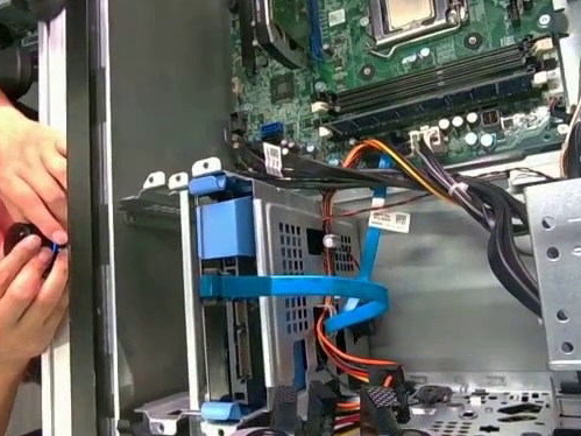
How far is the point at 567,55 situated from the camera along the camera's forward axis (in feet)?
0.95

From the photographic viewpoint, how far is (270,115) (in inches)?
15.07

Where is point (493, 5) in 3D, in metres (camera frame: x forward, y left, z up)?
(0.307, -0.136, 0.143)

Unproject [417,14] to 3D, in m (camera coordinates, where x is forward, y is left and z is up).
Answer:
(0.327, -0.090, 0.144)

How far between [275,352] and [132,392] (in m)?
0.09

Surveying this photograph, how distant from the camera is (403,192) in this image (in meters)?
0.28

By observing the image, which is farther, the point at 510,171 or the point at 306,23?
the point at 306,23

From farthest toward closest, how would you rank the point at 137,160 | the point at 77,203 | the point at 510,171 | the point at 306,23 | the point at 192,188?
the point at 306,23
the point at 510,171
the point at 137,160
the point at 77,203
the point at 192,188

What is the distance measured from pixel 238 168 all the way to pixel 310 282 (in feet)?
0.73

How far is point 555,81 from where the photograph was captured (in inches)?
11.15

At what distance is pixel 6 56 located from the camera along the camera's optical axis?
72.3 cm

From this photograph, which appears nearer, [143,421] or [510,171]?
[143,421]

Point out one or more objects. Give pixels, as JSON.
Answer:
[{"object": "blue cable", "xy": [293, 288]}]

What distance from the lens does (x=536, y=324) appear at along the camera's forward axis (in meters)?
0.29

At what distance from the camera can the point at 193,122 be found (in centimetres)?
34.0

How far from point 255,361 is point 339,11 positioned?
0.28 meters

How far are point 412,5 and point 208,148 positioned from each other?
18.1 cm

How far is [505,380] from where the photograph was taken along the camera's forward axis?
0.29m
